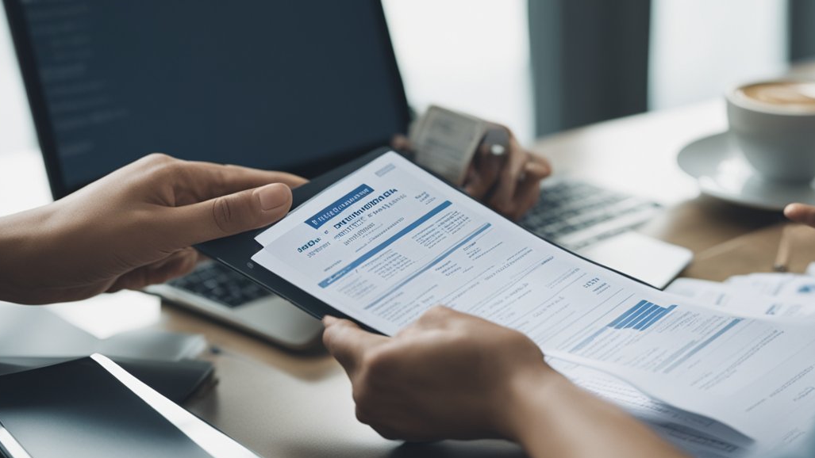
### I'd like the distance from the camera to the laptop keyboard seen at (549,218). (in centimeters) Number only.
90.7

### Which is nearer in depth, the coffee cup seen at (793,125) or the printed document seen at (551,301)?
printed document

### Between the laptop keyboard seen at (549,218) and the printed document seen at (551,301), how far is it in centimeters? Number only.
21.7

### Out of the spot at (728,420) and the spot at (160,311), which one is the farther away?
spot at (160,311)

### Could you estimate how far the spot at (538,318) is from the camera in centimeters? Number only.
68.8

